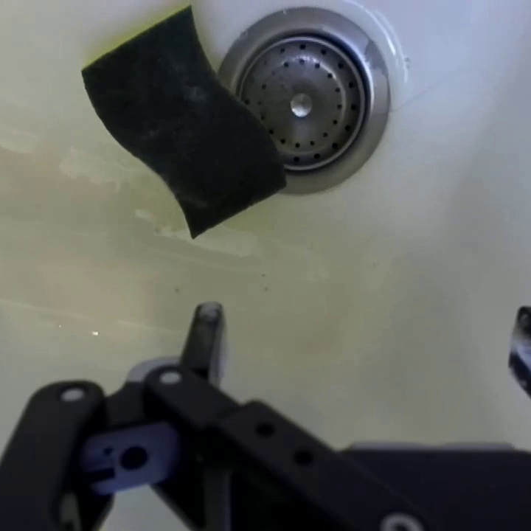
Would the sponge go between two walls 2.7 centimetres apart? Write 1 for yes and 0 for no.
0
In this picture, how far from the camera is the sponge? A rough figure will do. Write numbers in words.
Thirty centimetres
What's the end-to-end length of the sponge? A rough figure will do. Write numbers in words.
Eleven centimetres
